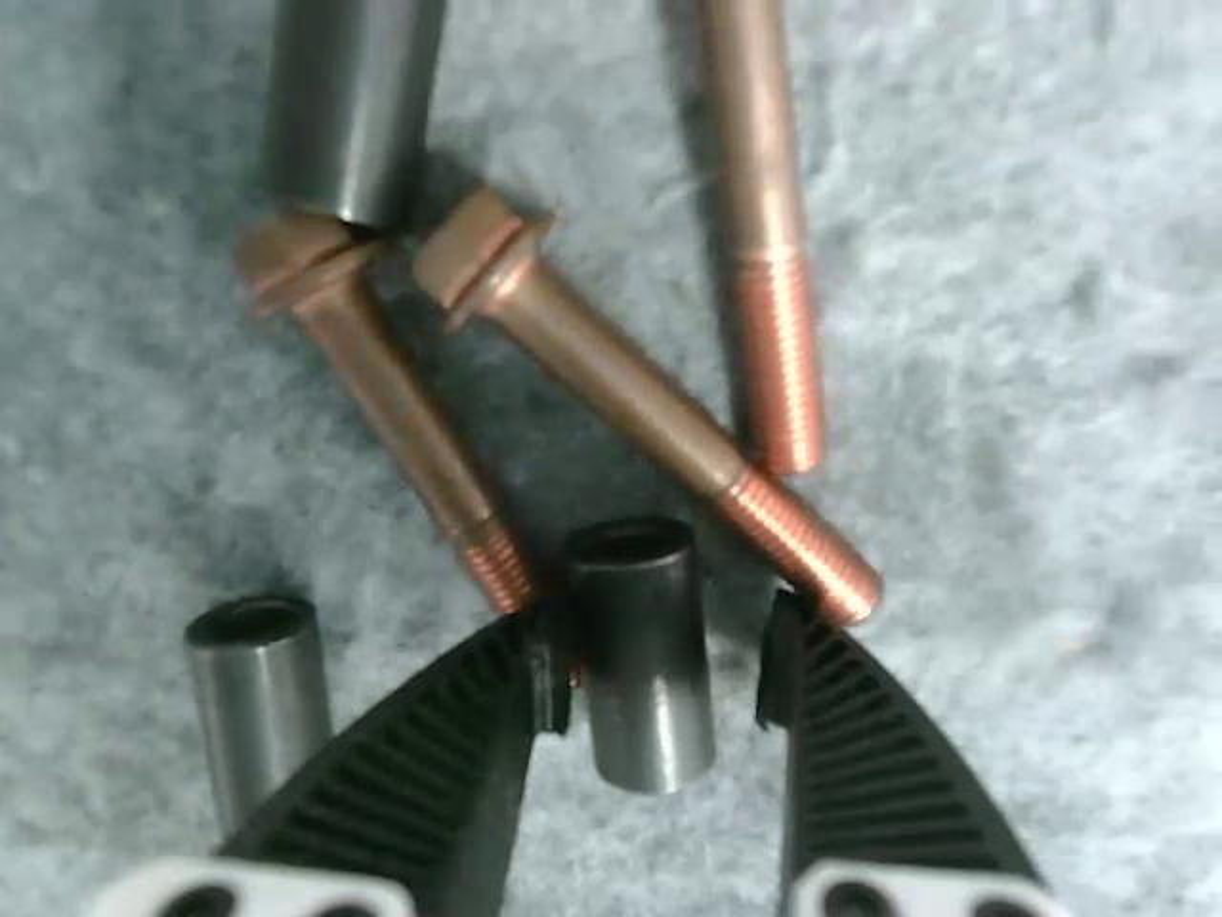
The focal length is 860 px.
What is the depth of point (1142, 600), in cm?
11.8
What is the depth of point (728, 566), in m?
0.122
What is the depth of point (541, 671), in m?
0.111
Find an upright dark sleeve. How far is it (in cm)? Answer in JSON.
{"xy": [644, 656], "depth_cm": 10.9}
